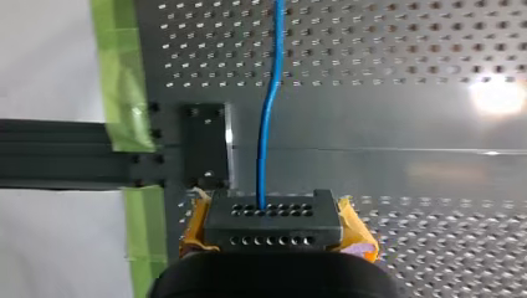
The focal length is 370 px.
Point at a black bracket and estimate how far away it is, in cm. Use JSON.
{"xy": [208, 133], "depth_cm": 41.3}
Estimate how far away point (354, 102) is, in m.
0.385
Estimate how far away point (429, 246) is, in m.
0.405
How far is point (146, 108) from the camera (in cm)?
42.0
